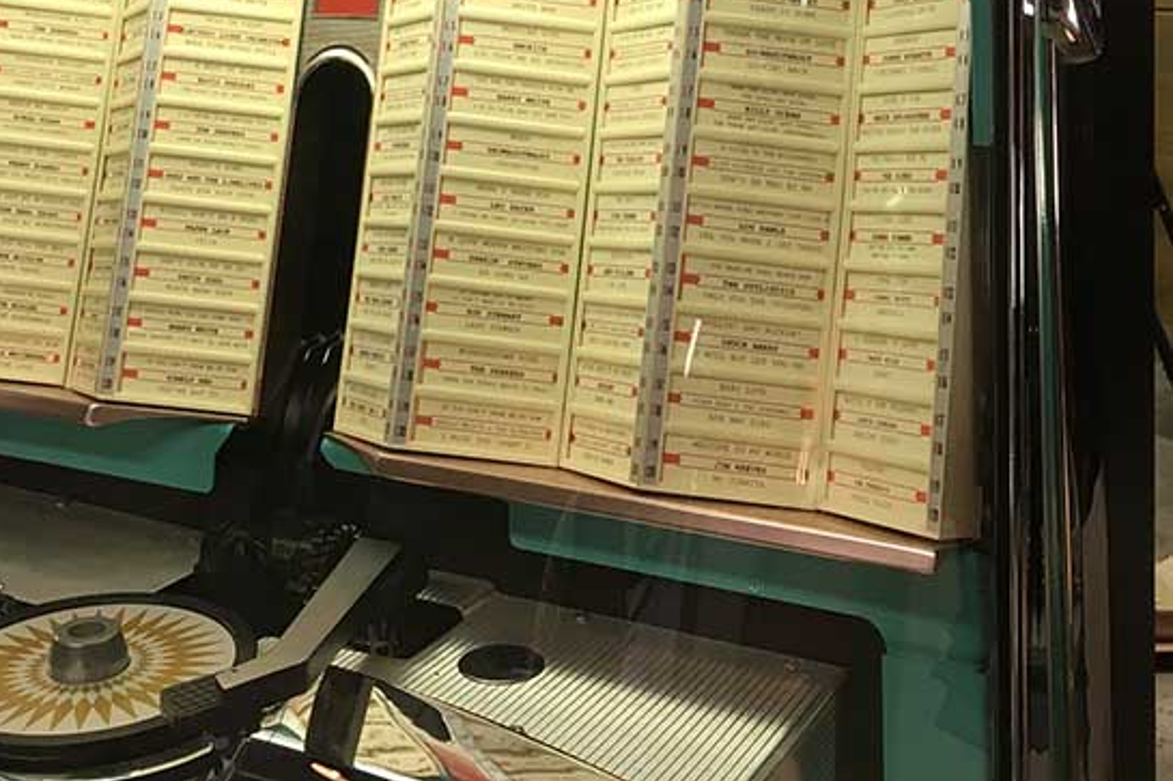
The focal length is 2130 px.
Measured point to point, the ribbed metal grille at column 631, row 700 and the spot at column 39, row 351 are 0.47 m apart.
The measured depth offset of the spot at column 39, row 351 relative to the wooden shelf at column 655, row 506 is 0.21 m.
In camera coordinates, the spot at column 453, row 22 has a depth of 1.27 m.
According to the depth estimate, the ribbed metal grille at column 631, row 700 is 1.18 m from the camera.
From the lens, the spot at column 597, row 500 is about 1.21 m away.
